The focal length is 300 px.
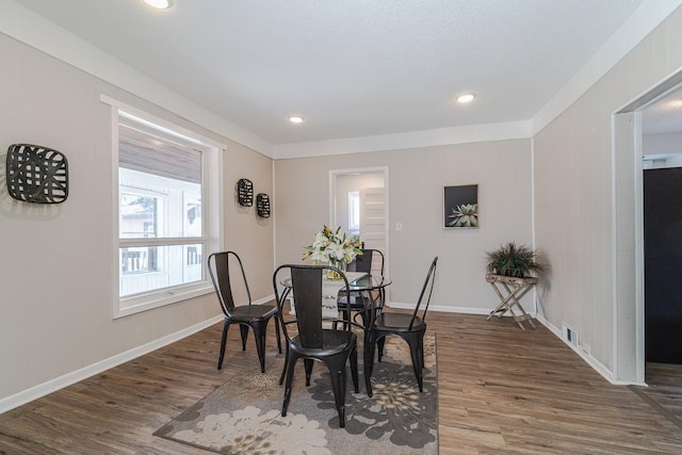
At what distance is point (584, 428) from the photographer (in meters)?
1.72

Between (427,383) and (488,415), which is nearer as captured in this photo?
(488,415)

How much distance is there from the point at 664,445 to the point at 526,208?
2.82 meters

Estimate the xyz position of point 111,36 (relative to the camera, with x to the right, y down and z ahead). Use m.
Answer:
(-1.66, -1.38, 2.21)

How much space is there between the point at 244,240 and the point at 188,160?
1260mm

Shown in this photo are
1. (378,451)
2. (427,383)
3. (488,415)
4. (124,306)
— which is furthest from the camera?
(124,306)

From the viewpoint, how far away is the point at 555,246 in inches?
128

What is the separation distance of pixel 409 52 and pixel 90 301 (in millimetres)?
3146

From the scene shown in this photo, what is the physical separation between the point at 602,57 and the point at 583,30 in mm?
370

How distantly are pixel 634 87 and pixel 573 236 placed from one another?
1317 mm

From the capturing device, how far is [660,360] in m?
2.49

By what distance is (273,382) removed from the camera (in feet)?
7.53

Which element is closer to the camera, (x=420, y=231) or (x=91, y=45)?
(x=91, y=45)

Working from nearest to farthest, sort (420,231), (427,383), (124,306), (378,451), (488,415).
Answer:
(378,451)
(488,415)
(427,383)
(124,306)
(420,231)

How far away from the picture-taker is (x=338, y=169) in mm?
4715

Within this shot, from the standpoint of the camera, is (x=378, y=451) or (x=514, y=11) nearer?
(x=378, y=451)

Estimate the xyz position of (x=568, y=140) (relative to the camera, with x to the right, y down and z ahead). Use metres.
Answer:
(2.17, -0.83, 2.91)

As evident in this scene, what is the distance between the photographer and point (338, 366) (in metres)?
1.79

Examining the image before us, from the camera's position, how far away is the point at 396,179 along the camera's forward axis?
14.5 feet

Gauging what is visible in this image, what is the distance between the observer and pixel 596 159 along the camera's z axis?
7.93 feet

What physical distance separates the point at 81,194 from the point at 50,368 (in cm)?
124

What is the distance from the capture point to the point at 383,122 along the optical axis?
3.95m

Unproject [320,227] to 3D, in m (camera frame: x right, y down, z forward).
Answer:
(-0.33, 0.00, 4.79)
